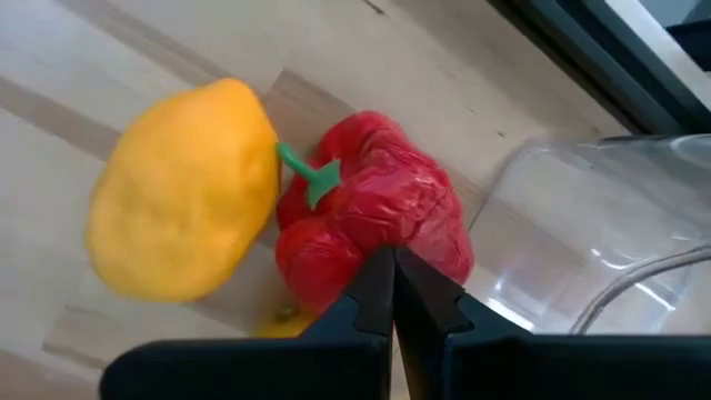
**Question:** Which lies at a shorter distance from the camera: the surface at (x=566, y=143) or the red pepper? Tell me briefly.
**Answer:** The red pepper is the nearer one.

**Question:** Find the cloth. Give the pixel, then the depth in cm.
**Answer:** I don't see any cloth in this image.

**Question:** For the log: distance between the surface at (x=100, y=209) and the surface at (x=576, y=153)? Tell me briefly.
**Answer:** ~19.5 cm

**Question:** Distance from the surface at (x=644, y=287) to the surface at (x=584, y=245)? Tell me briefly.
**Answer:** It comes to 5.5 cm.

